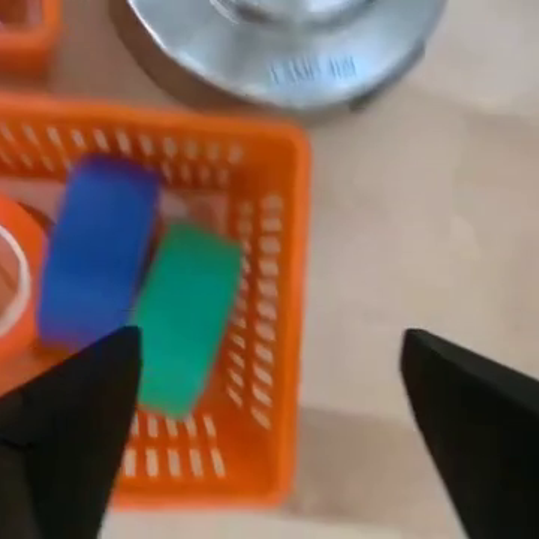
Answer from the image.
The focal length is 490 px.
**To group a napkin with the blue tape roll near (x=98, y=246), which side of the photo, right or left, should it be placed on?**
Left

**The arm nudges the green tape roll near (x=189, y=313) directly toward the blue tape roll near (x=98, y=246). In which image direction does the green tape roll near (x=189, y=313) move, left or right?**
Left

